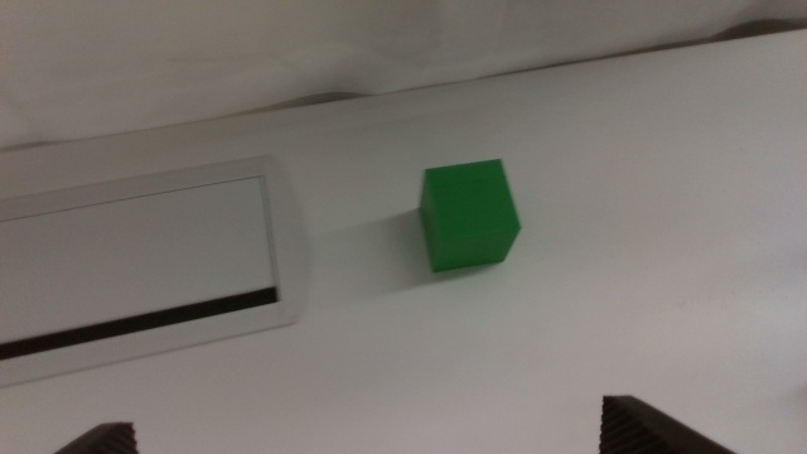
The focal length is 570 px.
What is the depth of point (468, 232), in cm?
33.6
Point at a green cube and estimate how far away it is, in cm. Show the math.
Location: (472, 226)
Opposite edges: (461, 165), (477, 264)
Size in the image = sqrt((477 - 461)^2 + (264 - 165)^2) = 100 px
Actual size: about 6.5 cm
Depth = focal length * actual size / size in the image = 570 * 6.5 / 100 = 37.0 cm
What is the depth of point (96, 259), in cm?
37.7
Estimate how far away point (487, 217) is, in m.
0.340
